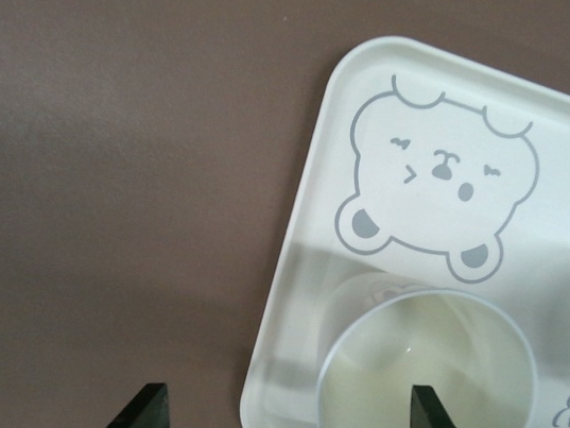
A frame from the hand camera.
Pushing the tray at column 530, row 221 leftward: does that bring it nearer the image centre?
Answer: yes
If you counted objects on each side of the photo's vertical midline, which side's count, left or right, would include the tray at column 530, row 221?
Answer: right
